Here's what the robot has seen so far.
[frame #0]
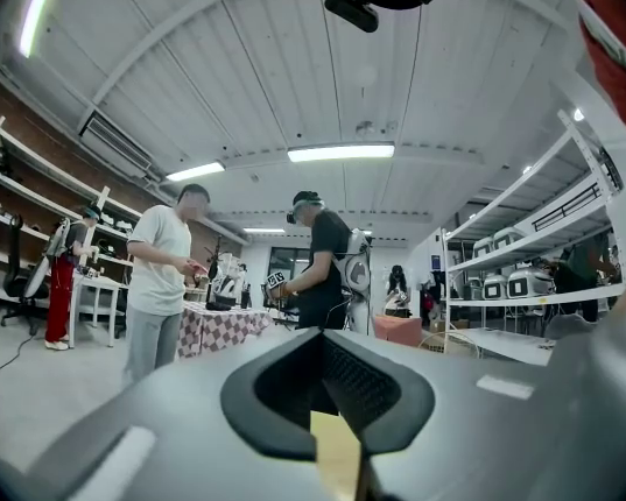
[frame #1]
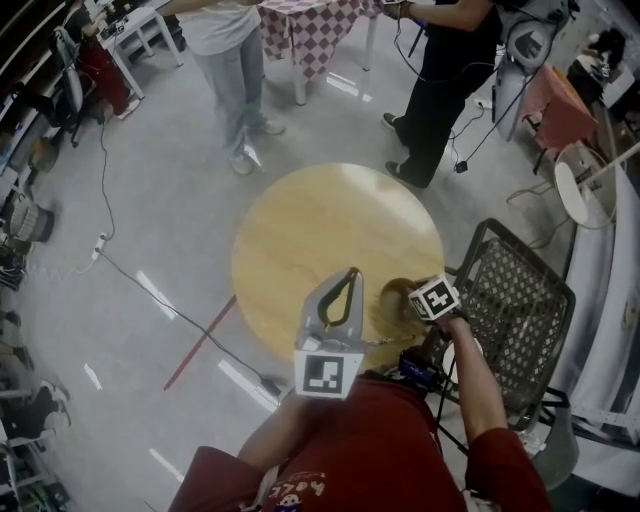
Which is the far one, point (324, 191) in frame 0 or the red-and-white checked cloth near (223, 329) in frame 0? point (324, 191) in frame 0
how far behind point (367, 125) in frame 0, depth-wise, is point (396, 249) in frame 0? approx. 11.2 feet
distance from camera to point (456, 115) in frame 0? approx. 3.9 feet
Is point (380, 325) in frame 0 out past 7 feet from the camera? no
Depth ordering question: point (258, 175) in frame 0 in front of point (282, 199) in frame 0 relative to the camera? yes
